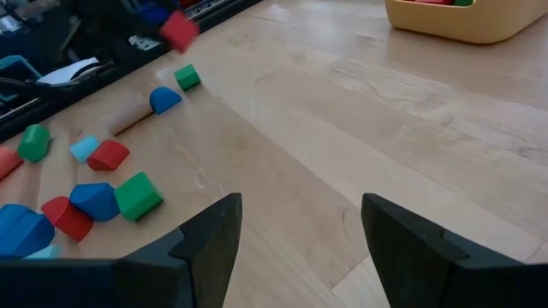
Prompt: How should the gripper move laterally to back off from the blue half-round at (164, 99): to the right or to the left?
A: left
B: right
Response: B

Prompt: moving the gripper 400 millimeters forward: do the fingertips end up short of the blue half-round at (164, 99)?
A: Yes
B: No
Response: B

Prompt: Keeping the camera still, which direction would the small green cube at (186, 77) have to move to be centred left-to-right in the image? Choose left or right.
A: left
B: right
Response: B

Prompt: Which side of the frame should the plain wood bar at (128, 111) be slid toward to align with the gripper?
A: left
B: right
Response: B

